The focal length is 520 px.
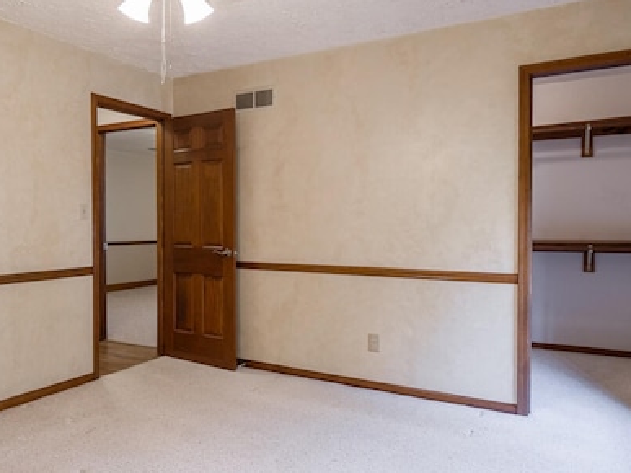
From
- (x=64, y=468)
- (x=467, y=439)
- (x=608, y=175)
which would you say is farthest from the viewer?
(x=608, y=175)

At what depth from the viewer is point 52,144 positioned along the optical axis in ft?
11.3

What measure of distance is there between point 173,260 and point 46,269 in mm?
1196

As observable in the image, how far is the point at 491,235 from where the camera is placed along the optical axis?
3.51 meters

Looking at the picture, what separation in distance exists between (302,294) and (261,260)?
45 centimetres

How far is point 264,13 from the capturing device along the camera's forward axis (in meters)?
3.21

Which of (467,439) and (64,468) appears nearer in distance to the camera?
(64,468)

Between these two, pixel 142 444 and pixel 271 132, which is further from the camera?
pixel 271 132

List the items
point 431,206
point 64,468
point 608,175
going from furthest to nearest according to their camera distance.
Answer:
point 608,175
point 431,206
point 64,468

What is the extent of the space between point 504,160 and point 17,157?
3.14 m

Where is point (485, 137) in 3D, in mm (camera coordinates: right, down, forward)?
(1072, -638, 3520)

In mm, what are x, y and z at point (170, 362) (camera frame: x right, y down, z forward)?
(-1234, 1066, 4312)

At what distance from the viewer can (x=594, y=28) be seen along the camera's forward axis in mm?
3258

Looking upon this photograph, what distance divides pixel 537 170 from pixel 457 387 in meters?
2.65

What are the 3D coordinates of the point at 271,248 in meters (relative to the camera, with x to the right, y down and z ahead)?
(-0.37, 0.10, 4.21)

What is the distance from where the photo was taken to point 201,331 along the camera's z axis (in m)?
4.32

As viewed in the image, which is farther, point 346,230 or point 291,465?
point 346,230

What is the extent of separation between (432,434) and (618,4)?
8.75 ft

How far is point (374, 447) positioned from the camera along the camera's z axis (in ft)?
9.32

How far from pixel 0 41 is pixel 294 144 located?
2138 millimetres

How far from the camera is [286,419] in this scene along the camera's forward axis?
10.4ft

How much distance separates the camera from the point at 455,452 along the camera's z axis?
2838mm

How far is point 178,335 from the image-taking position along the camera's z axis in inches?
175
